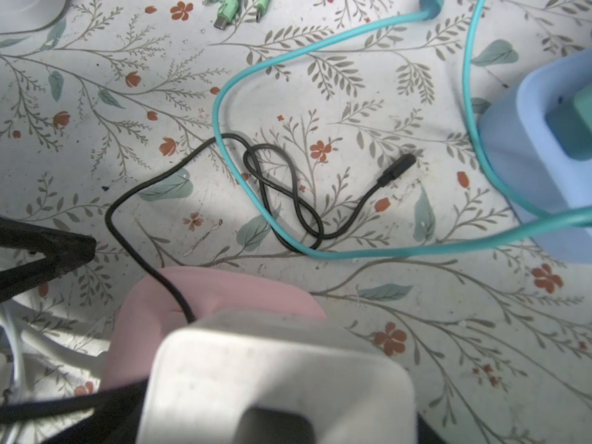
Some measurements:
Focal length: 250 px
(1) what depth is point (143, 167) at
a: 444 mm b: 258 mm c: 150 mm
Solution: c
(2) what depth is point (544, 71) at
a: 254 mm b: 72 mm c: 476 mm d: 135 mm
Solution: d
(3) what depth is point (466, 174) at
a: 602 mm b: 156 mm c: 307 mm d: 80 mm
Solution: b
